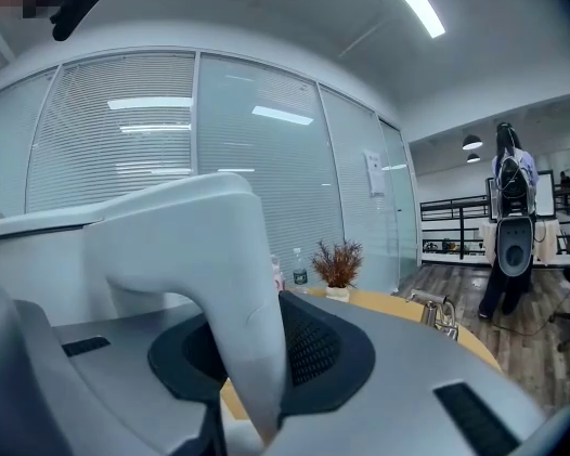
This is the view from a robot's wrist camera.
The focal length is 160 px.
Camera-wise, the spot at pixel [312, 266] or the spot at pixel [367, 96], which is closer? Return JSON.
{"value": "spot at pixel [312, 266]"}
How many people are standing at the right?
There is one person standing at the right.
Report the depth value at the spot located at [236, 289]. Give it in cm. Return JSON.
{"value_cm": 6.3}
I'd like the distance from the camera to the spot at pixel [217, 252]. Give it in cm. Return JSON.
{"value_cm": 6.0}
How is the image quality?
Brightly lit, wide-angle distorted, slightly soft.
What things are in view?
A grey and white gripper, a round-edged wooden table, a reddish-brown plant in a white pot, a clear bottle, a shiny metal object, glass partitions with blinds, ceiling lights, and a person wearing equipment on their back.
